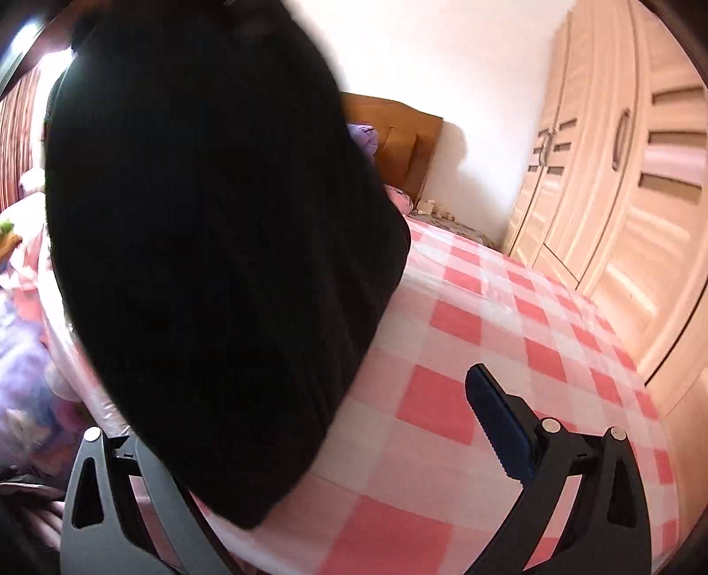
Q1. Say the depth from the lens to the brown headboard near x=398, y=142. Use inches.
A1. roughly 58.5 in

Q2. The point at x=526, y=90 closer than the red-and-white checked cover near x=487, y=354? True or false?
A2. false

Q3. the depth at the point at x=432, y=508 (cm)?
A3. roughly 11.0 cm

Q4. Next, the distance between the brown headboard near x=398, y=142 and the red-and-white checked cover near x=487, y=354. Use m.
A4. roughly 1.613 m

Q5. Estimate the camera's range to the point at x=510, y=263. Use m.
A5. roughly 0.483 m

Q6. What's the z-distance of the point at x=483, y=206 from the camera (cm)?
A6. roughly 160.4 cm

